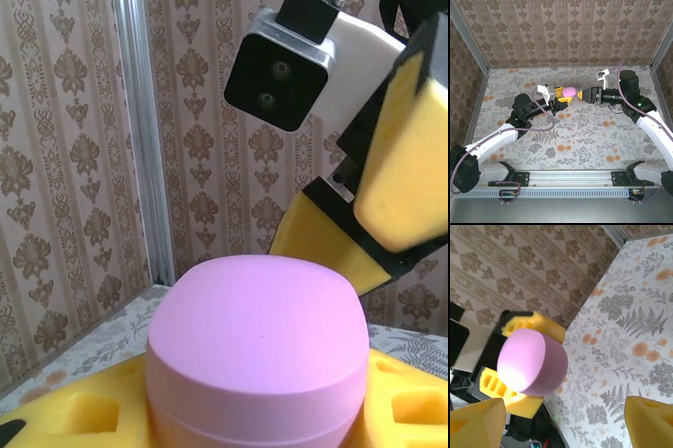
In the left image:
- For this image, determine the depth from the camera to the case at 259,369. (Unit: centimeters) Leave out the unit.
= 6.5
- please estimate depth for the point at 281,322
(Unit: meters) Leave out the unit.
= 0.075
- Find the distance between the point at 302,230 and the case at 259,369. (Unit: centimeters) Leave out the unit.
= 11.8
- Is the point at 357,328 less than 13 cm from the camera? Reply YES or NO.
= YES
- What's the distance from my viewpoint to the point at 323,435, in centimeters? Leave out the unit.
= 6.5
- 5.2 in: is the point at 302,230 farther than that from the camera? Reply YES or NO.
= YES
